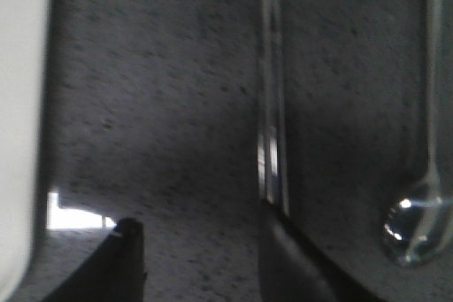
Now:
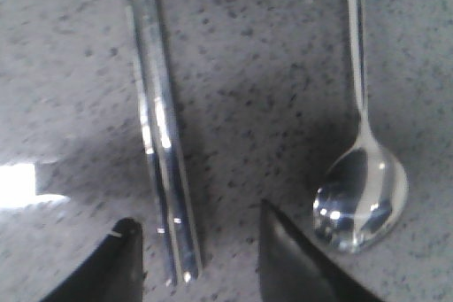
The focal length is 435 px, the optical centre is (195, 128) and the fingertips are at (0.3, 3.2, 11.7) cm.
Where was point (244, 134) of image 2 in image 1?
[334, 162]
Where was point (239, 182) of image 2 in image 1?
[325, 200]
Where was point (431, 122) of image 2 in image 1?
out of view
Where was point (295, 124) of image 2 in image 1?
[375, 159]
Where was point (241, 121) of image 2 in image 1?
[333, 152]
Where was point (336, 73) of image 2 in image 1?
[411, 124]
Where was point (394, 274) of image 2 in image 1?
[442, 288]
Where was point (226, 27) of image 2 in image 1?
[329, 80]
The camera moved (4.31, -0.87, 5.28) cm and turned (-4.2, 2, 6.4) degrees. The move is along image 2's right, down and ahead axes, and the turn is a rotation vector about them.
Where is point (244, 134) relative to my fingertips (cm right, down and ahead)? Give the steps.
In image 1: (334, 162)
Lens distortion: small
With the camera's turn undone = (334, 162) rotated by (4.2, -2, -6.4) degrees = (318, 115)
Disparity in x = 318 - 244 = 74 px
Pixels from centre = 318 - 195 = 123 px
Depth = (focal length * move right - pixels from centre * move ahead) / disparity = (435 * 4.31 - 123 * 5.28) / 74 = (1874.85 - 649.44) / 74 = 1225.41 / 74 = 16.6 cm
Right of the camera = (x - centre x) * depth / focal length = (244 - 195) * 16.6 / 435 = 1.9 cm
Down from the camera = (y - centre y) * depth / focal length = (134 - 128) * 16.6 / 435 = 0.2 cm
Offset = (right, down, depth) - fingertips = (1.9, 0.2, 16.6) - (0.3, 3.2, 11.7) = (1.6, -3.0, 4.9) cm
Would closing now pinch that exact spot? no
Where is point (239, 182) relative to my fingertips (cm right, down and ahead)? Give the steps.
In image 1: (325, 200)
Lens distortion: small
With the camera's turn undone = (325, 200) rotated by (4.2, -2, -6.4) degrees = (313, 153)
Disparity in x = 313 - 239 = 74 px
Pixels from centre = 313 - 195 = 118 px
Depth = (focal length * move right - pixels from centre * move ahead) / disparity = (435 * 4.31 - 118 * 5.28) / 74 = (1874.85 - 623.04) / 74 = 1251.81 / 74 = 16.9 cm
Right of the camera = (x - centre x) * depth / focal length = (239 - 195) * 16.9 / 435 = 1.7 cm
Down from the camera = (y - centre y) * depth / focal length = (182 - 128) * 16.9 / 435 = 2.1 cm
Offset = (right, down, depth) - fingertips = (1.7, 2.1, 16.9) - (0.3, 3.2, 11.7) = (1.4, -1.1, 5.2) cm
Would closing now pinch that exact spot? no
